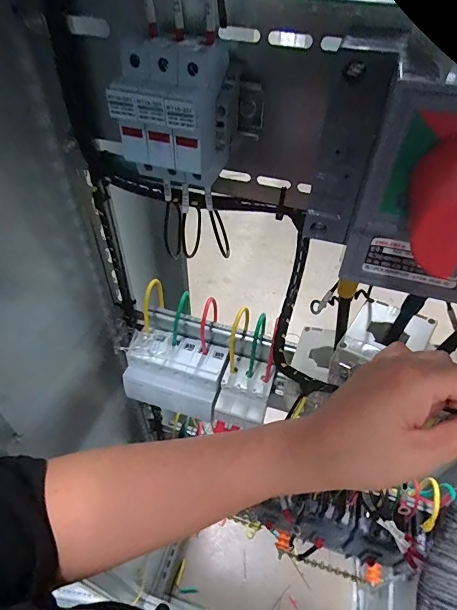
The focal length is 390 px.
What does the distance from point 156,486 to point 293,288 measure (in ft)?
0.587

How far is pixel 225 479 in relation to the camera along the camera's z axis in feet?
0.798

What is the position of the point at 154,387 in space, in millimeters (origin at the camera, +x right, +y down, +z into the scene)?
(-84, 94, 442)

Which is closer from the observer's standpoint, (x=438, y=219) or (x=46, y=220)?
(x=438, y=219)

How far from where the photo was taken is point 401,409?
22.6 cm

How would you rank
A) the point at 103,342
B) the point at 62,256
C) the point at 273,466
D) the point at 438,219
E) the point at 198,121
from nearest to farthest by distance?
the point at 438,219, the point at 198,121, the point at 273,466, the point at 62,256, the point at 103,342

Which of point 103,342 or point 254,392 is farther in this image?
point 103,342

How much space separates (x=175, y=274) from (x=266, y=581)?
1011mm

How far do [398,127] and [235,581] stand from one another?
1.307 m

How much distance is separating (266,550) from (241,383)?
97.2 centimetres

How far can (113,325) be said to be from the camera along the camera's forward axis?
0.484 m

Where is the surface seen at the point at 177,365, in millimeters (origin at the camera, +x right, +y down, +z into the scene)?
(-57, 68, 431)

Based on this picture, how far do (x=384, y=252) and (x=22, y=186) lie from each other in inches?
11.62

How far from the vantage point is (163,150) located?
0.234 meters

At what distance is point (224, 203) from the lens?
31.1cm

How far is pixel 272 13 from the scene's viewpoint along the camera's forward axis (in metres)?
0.222

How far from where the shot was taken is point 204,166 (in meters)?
0.247

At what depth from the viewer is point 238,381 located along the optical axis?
429 millimetres

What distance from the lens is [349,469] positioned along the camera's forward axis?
228 millimetres

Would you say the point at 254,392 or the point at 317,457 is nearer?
the point at 317,457

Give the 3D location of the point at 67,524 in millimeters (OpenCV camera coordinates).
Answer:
(-108, 148, 261)

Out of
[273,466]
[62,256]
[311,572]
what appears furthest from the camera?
[311,572]

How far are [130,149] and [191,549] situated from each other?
1.246 metres
